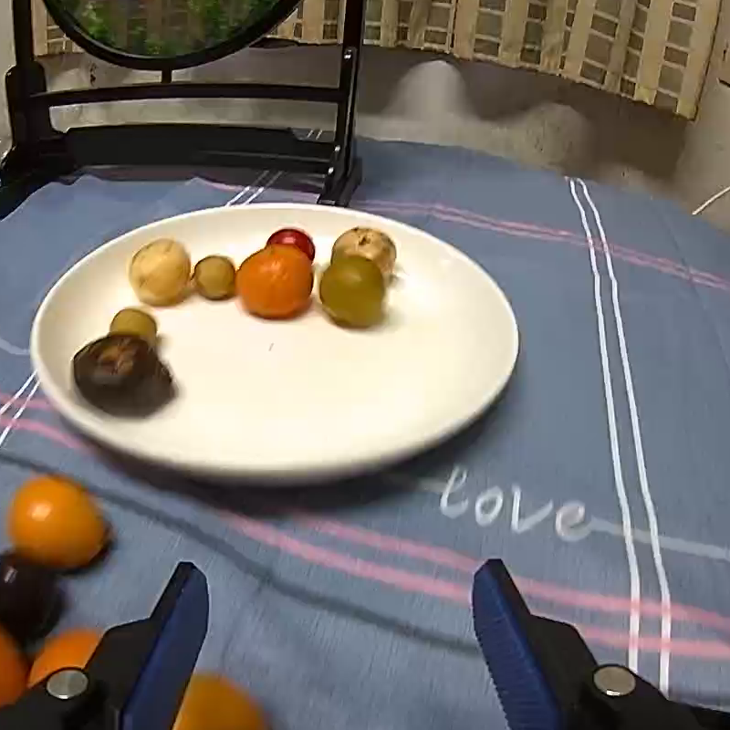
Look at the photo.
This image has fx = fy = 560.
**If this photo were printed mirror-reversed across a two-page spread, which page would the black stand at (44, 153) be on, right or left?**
right

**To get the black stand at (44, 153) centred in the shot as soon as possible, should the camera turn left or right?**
left

